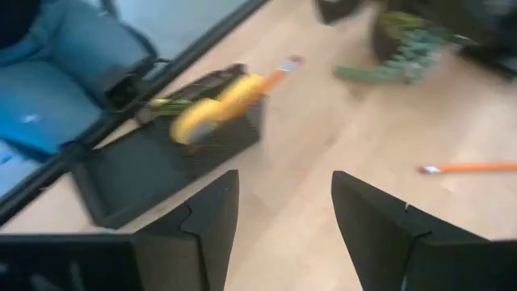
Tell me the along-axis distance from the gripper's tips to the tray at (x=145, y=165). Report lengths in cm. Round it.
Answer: 20 cm from the fingertips.
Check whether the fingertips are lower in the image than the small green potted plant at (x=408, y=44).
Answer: Yes.
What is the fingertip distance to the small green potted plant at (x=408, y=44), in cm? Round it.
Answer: Approximately 34 cm.
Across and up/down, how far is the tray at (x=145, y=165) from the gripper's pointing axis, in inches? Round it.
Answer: In the gripper frame, pointing the fingers straight at the tray at (x=145, y=165) calls for a shift of 6 in left and 3 in down.
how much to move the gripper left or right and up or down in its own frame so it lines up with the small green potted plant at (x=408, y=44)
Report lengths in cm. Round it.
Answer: It's 19 cm right and 6 cm up in the gripper's frame.
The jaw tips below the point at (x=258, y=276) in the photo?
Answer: No.
